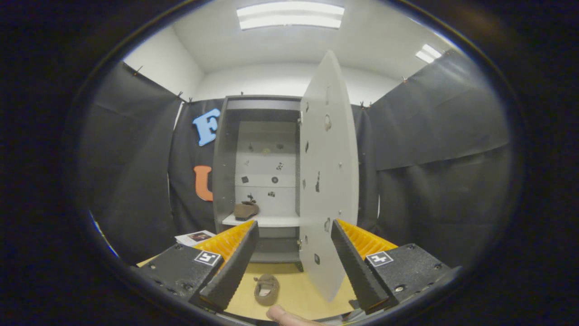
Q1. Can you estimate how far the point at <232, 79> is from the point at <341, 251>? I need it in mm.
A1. Approximately 2135 millimeters

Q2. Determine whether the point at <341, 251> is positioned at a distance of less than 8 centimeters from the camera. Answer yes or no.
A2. No

